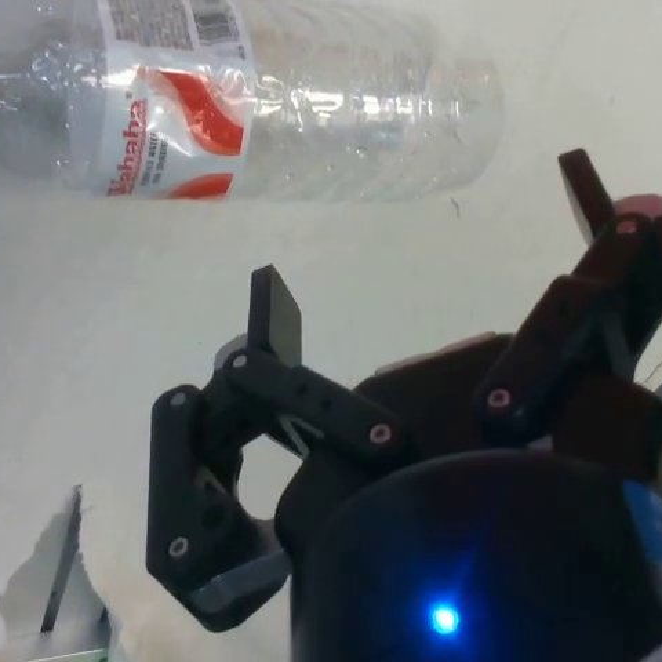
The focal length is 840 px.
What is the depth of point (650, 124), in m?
0.435
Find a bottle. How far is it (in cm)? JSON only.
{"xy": [163, 99], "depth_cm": 26.1}
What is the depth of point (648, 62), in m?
0.404
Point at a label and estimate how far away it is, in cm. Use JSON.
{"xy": [181, 79], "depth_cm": 26.1}
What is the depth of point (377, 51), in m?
0.297
